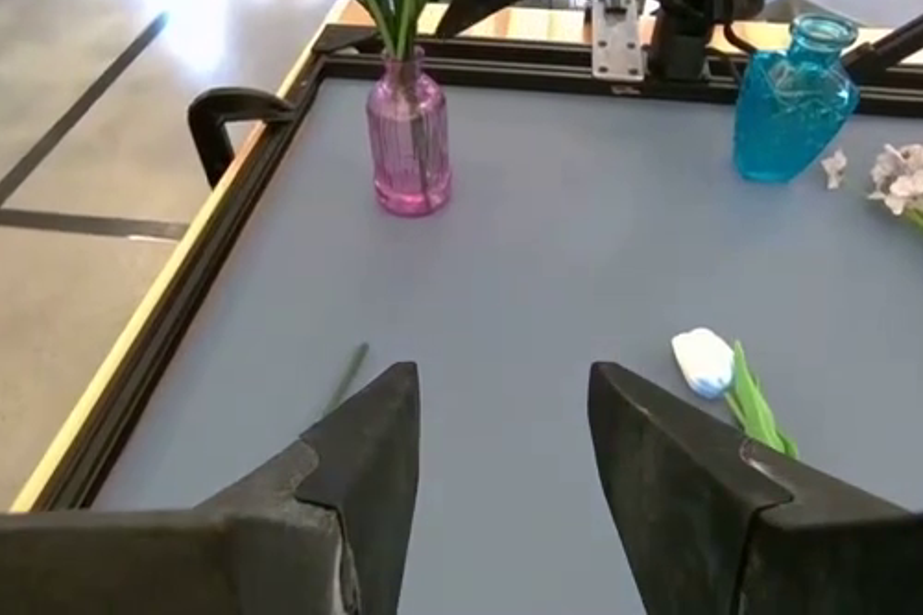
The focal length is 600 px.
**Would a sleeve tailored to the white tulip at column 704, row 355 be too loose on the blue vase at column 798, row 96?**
no

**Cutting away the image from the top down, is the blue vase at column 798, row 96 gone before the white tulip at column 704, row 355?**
yes

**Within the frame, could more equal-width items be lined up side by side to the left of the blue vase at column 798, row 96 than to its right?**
yes

